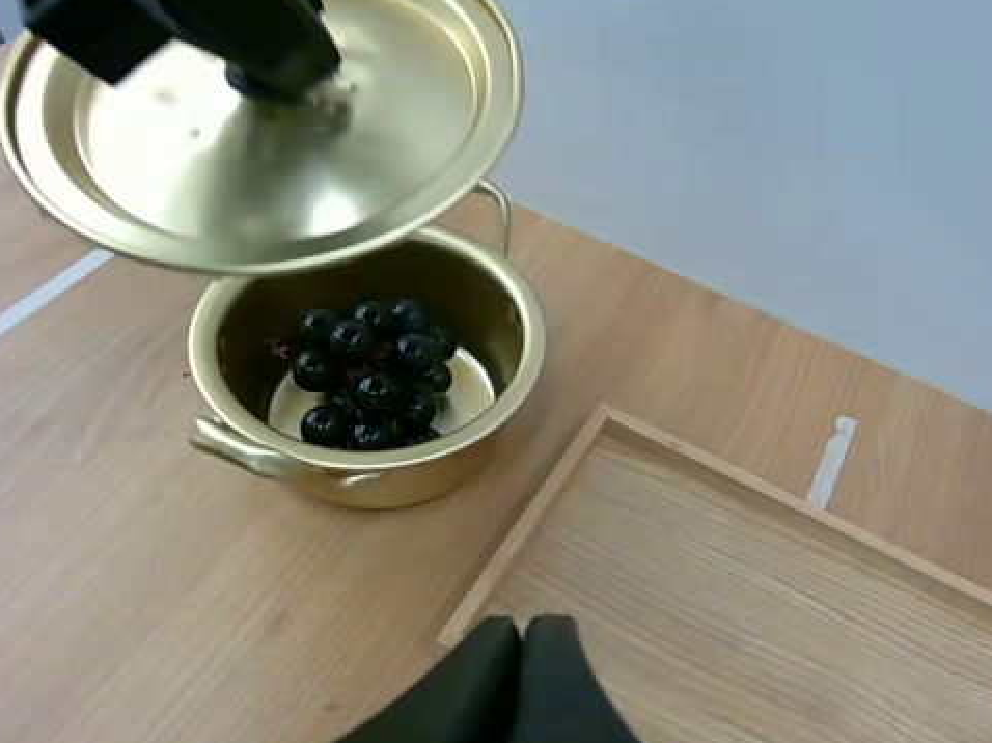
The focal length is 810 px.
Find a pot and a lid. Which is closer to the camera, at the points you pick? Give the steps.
Pot: at (374, 476), depth ≈ 35.2 cm
Lid: at (179, 146), depth ≈ 25.7 cm
Depths: 25.7 < 35.2
Closer: lid
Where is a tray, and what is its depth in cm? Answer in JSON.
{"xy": [779, 636], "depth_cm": 38.8}
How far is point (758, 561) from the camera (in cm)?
41.1
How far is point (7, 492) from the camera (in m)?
0.38
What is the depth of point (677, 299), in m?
0.53
